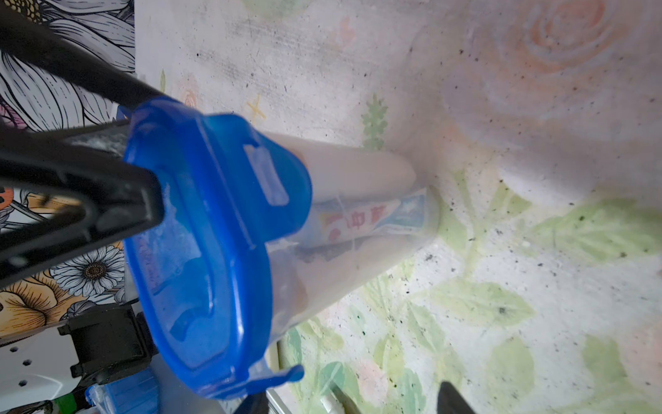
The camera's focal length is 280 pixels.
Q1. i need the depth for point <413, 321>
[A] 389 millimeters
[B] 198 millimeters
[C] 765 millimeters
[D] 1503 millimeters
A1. B

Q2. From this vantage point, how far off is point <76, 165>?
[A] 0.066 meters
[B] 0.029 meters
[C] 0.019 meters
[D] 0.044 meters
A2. A

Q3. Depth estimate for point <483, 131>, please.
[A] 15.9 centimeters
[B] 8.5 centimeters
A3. A

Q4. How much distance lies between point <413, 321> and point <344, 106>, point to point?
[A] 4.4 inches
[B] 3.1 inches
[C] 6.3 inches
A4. C

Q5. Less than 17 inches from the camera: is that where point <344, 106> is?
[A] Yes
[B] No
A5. A

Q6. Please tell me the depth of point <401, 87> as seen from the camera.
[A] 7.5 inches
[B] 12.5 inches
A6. A

